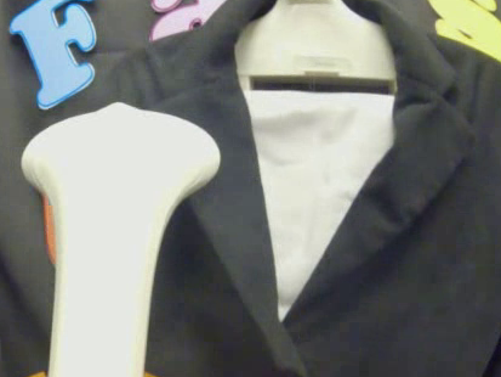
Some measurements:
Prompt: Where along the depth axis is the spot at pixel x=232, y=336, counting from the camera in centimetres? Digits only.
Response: 29.4

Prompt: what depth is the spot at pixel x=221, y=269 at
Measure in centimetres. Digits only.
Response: 29.8

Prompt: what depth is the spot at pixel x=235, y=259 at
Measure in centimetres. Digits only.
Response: 28.3

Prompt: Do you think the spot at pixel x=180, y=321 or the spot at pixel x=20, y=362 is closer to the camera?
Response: spot at pixel x=180, y=321

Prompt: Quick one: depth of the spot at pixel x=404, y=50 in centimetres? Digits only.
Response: 28.1

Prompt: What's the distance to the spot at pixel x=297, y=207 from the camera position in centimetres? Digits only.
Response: 30.4

